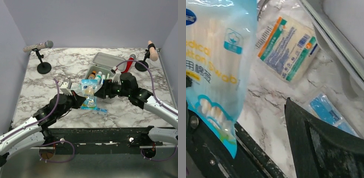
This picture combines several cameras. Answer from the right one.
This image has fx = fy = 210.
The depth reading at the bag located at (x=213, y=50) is 153 mm.
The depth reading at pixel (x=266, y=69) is 380 mm.
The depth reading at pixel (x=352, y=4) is 294 mm.
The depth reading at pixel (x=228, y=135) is 201 mm.
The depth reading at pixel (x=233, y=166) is 412 mm.
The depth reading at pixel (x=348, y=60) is 230 mm.
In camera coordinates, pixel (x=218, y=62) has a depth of 156 mm.
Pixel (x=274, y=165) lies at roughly 366 mm from the camera.
